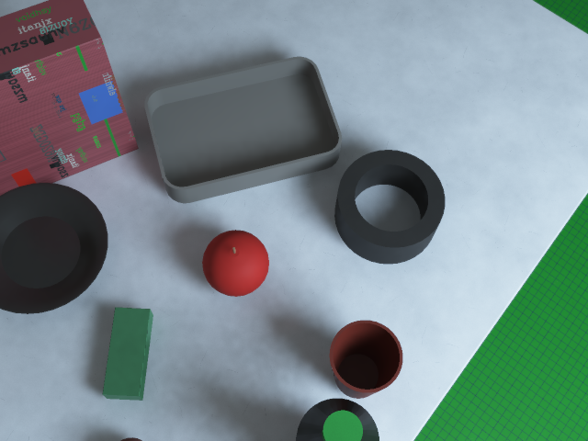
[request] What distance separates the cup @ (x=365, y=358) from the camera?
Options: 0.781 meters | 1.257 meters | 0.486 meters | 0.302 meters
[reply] 0.781 meters
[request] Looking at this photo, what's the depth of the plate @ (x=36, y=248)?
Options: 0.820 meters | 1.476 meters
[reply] 0.820 meters
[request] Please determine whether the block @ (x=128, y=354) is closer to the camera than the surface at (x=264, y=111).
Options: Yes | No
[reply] Yes
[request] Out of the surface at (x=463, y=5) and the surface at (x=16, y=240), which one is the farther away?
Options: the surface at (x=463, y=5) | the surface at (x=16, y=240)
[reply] the surface at (x=463, y=5)
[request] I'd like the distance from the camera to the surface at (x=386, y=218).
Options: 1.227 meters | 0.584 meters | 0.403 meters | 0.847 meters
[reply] 0.847 meters
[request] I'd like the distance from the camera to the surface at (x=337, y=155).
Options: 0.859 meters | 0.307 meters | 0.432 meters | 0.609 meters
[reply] 0.859 meters
